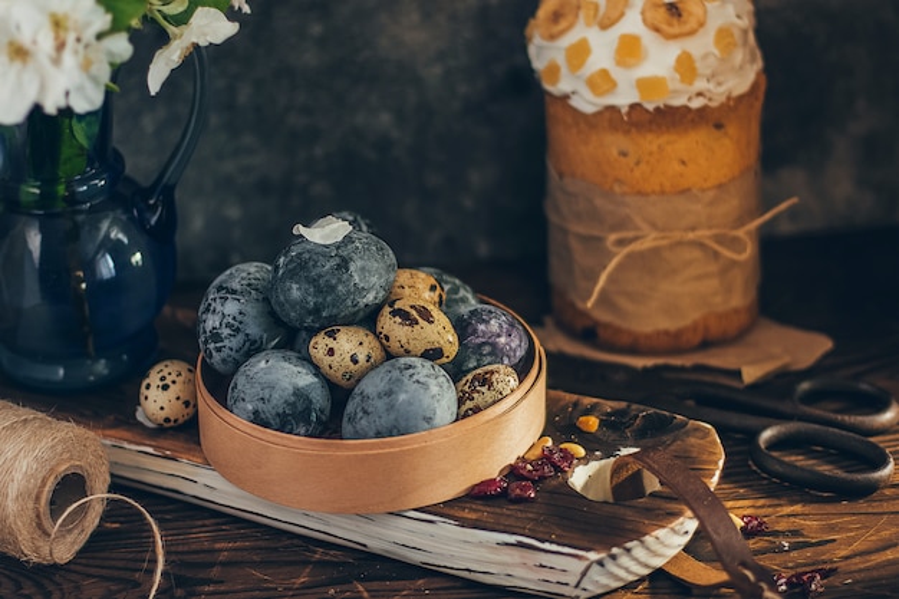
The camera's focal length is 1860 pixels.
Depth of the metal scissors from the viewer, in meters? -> 0.87 meters.
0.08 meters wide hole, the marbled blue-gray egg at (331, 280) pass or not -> Yes.
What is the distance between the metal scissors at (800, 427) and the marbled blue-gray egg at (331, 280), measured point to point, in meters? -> 0.23 meters.
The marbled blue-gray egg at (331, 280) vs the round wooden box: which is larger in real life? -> The round wooden box.
